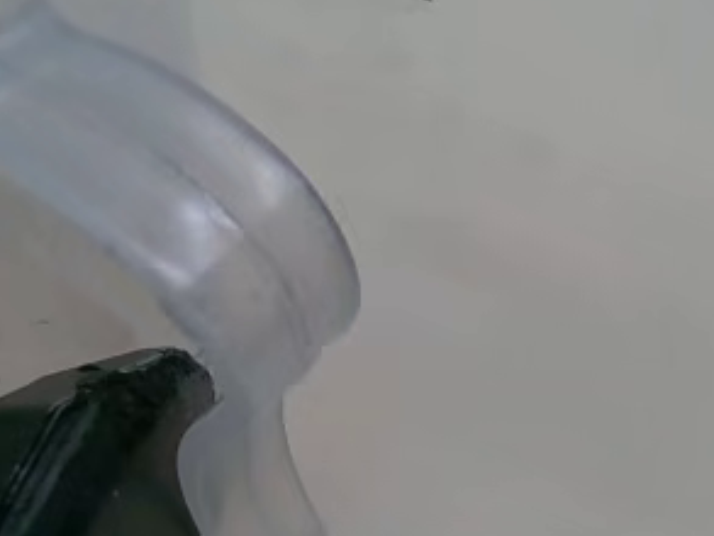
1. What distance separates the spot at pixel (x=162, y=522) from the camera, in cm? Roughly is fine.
Maybe 8 cm.
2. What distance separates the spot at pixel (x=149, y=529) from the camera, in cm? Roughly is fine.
Maybe 8 cm.
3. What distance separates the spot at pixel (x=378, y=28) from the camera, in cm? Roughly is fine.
Maybe 20 cm.
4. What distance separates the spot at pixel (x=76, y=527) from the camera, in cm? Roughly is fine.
Maybe 7 cm.
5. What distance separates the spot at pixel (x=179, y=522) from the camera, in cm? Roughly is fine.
Maybe 9 cm.
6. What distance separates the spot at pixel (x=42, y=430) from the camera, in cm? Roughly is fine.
Maybe 7 cm.
